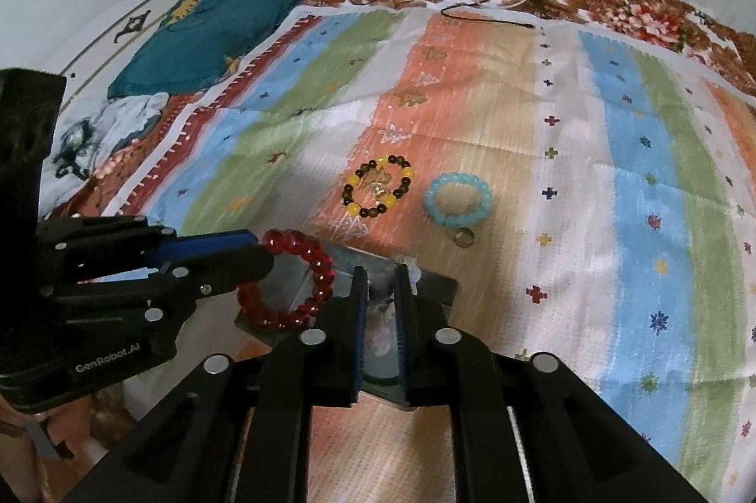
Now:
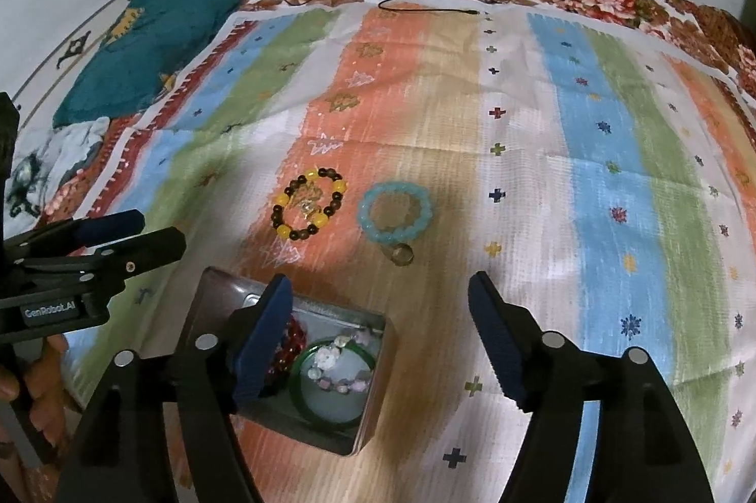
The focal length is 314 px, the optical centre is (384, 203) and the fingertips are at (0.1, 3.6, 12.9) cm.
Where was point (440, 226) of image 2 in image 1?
[498, 217]
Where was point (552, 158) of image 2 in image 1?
[598, 166]
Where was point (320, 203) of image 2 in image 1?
[390, 186]
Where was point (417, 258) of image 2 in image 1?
[477, 242]
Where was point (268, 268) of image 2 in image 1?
[337, 240]
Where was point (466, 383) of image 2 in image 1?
[515, 355]
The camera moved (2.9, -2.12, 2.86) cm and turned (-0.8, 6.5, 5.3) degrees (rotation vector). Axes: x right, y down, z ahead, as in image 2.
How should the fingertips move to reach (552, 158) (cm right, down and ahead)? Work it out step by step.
Same point in image 1: (598, 166)
Lens distortion: too large to triangulate
Estimated depth ≈ 29.6 cm
Right of the camera ≈ 17.7 cm
Down from the camera ≈ -4.8 cm
Offset = (right, down, depth) - fingertips = (17.7, -4.8, 29.6) - (0.1, 3.6, 12.9) = (17.6, -8.4, 16.7) cm
Between the fingers? no
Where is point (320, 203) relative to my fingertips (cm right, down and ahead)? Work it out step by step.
Same point in image 1: (390, 186)
Lens distortion: small
With the camera's turn undone = (390, 186) rotated by (0.8, -6.5, -5.3) degrees = (353, 183)
Shift in x = 353 - 320 = 33 px
Pixels from centre = 353 - 384 = -31 px
Depth = (focal length × move right - pixels from centre × move ahead) / shift = (314 × 2.9 - (-31) × 2.86) / 33 = (910.6 - (-88.66)) / 33 = 999.26 / 33 = 30.3 cm
Right of the camera = (x - centre x) × depth / focal length = (320 - 384) × 30.3 / 314 = -6.2 cm
Down from the camera = (y - centre y) × depth / focal length = (203 - 203) × 30.3 / 314 = 0.0 cm
Offset = (right, down, depth) - fingertips = (-6.2, 0.0, 30.3) - (0.1, 3.6, 12.9) = (-6.3, -3.6, 17.4) cm
Between the fingers? no
